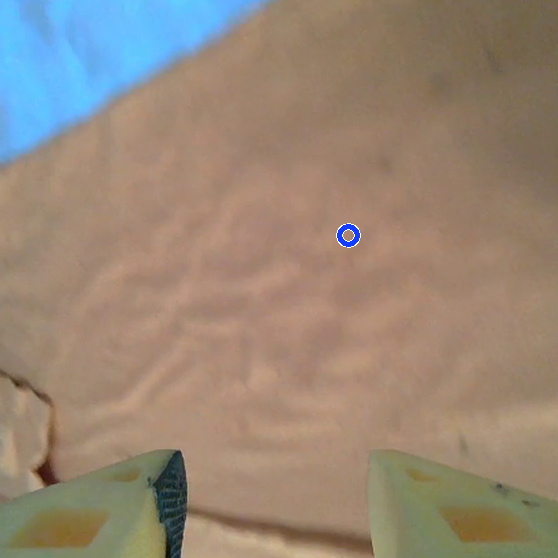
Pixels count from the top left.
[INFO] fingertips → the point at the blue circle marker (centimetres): 11
